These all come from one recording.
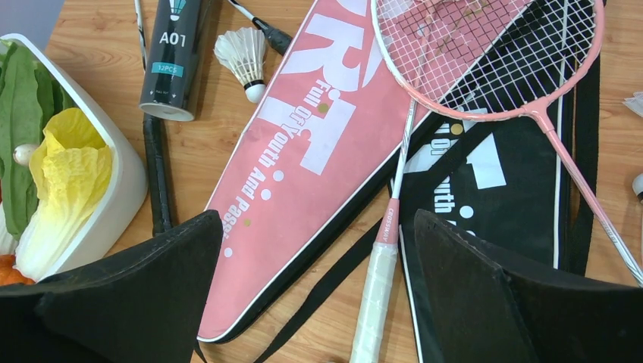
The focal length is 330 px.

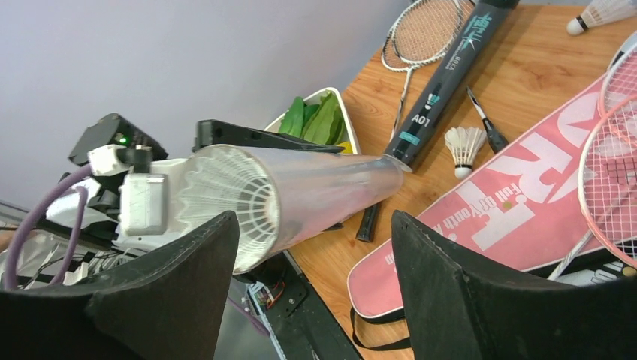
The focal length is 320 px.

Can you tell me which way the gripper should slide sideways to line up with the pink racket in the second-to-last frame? right
